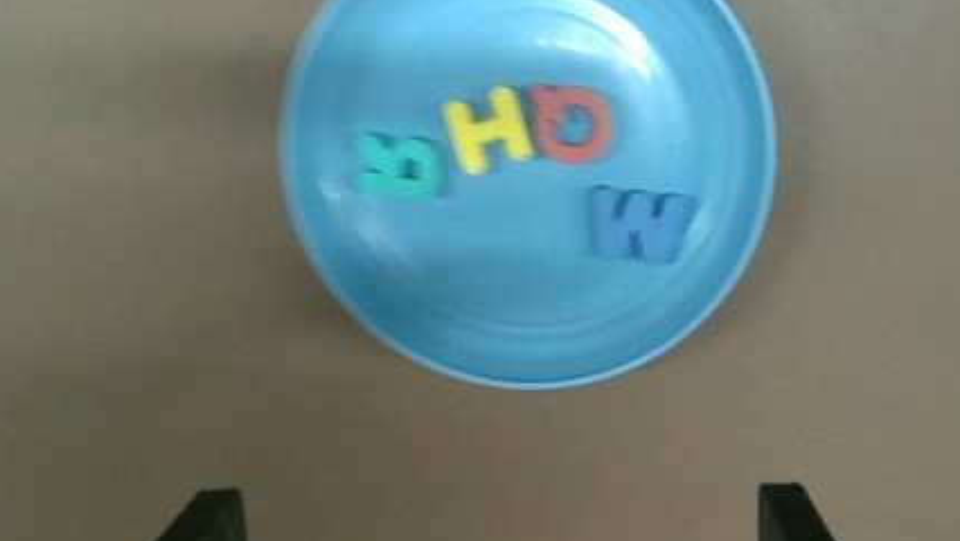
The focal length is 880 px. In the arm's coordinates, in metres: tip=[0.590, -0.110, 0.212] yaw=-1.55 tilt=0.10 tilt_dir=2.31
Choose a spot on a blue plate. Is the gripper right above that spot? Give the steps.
Blue plate: at (528, 140)
Going straight down, the gripper lands at: (568, 228)
Offset right in the image: about -0.016 m
Offset up in the image: about 0.039 m
Image right, in the arm's axes = (cos(yaw), sin(yaw)) = (cos(-1.55), sin(-1.55)) = (0.021, -1.000)
Image up, in the arm's axes = (-sin(yaw), cos(yaw)) = (1.000, 0.021)
Move = offset right * image right + offset up * image up = -0.016 * (0.021, -1.000) + 0.039 * (1.000, 0.021) = (0.039, 0.017) m
New position = tip + move = (0.590, -0.110) + (0.039, 0.017) = (0.629, -0.093) m
Distance to move = sqrt(0.039^2 + 0.017^2) = 0.043 m
Lined up (within 0.02 m)? 0.043 >= 0.02, so no
